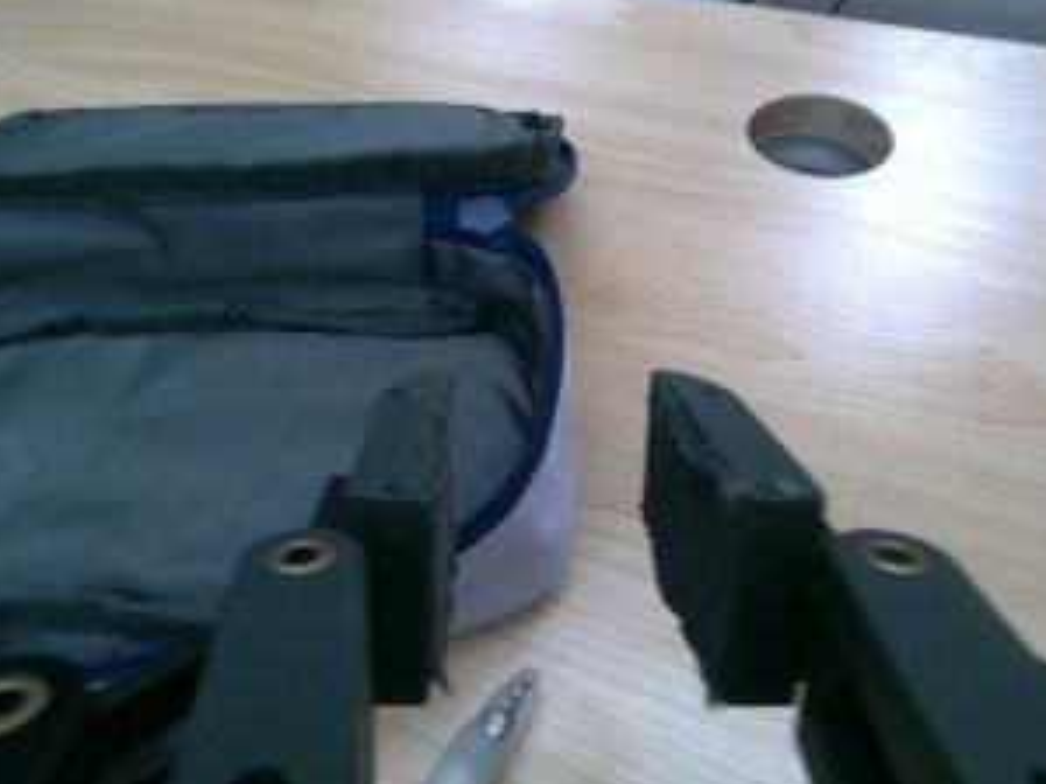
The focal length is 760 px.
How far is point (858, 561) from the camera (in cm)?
6.8
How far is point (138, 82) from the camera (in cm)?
32.8
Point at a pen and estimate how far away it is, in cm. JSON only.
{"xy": [477, 757], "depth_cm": 15.1}
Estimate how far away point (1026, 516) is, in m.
0.177
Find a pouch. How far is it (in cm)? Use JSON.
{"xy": [71, 376], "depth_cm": 21.4}
